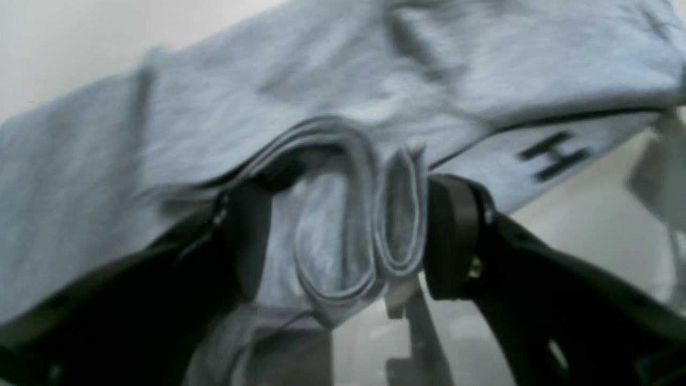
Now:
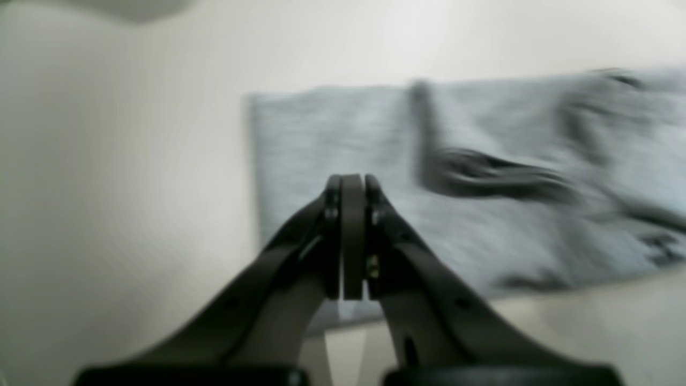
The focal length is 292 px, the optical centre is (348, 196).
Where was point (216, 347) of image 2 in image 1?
on the gripper
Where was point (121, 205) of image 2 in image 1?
out of view
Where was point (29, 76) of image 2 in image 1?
out of view
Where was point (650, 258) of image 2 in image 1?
[536, 175]
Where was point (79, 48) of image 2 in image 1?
out of view
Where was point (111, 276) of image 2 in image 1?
out of view
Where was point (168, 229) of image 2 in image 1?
out of view
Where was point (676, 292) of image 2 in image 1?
[575, 201]
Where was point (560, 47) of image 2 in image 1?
out of view
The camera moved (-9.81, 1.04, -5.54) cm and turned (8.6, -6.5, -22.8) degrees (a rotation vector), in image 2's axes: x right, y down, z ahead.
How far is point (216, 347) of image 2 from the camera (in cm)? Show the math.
In image 1: it moves with the camera, so can't triangulate
Depth by eye: about 5.0 cm
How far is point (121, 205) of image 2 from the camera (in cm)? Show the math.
In image 1: out of view, so can't triangulate
Depth by eye: about 18.5 cm
